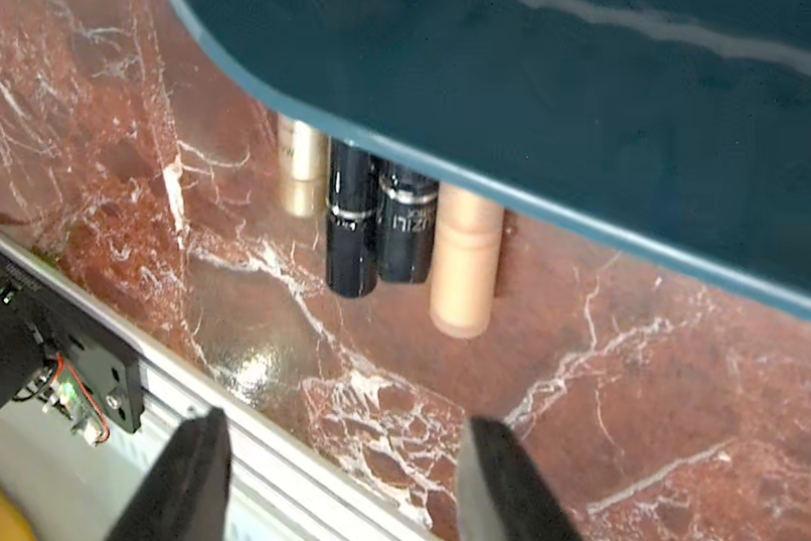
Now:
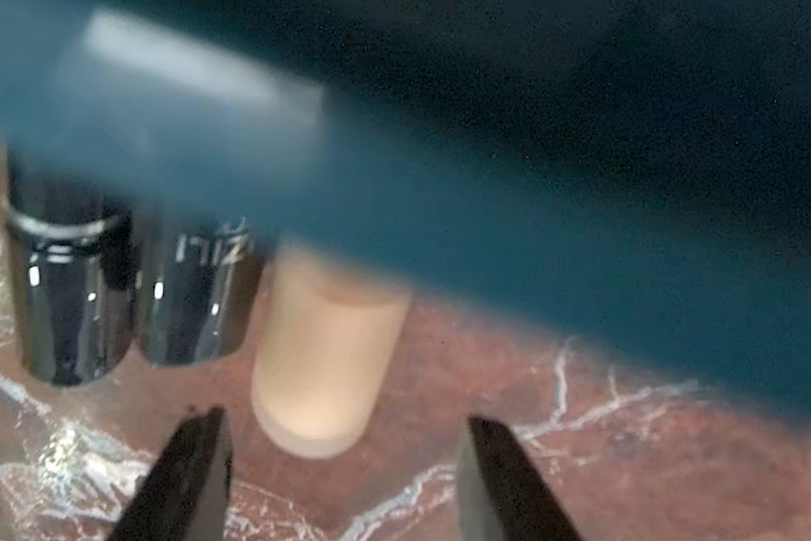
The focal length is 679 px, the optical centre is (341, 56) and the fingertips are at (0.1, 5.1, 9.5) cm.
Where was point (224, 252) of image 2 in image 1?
[418, 224]
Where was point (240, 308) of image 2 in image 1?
[425, 263]
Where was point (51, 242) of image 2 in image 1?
[345, 220]
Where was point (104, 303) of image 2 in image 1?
[364, 261]
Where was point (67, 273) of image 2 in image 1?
[350, 235]
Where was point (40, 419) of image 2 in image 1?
[329, 345]
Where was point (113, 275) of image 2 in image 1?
[369, 241]
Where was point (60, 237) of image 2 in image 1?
[349, 218]
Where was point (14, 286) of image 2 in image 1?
[323, 256]
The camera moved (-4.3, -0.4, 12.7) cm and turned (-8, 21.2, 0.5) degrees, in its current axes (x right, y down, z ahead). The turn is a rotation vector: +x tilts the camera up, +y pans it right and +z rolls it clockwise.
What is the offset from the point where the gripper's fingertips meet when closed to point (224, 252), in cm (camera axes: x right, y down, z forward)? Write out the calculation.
Match in image 1: (418, 224)
Lens distortion: small, but non-square pixels can throw off triangulation
Depth ≈ 9.4 cm
Right of the camera ≈ -1.6 cm
Down from the camera ≈ 2.5 cm
Offset = (right, down, depth) - fingertips = (-1.6, 2.5, 9.4) - (0.1, 5.1, 9.5) = (-1.7, -2.6, -0.1) cm
Would closing now pinch that exact spot? no
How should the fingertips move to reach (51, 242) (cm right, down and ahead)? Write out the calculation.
Match in image 1: (345, 220)
Lens distortion: small, but non-square pixels can throw off triangulation
Depth ≈ 9.7 cm
Right of the camera ≈ -4.1 cm
Down from the camera ≈ 2.5 cm
Offset = (right, down, depth) - fingertips = (-4.1, 2.5, 9.7) - (0.1, 5.1, 9.5) = (-4.2, -2.6, 0.2) cm
Would closing now pinch that exact spot? no
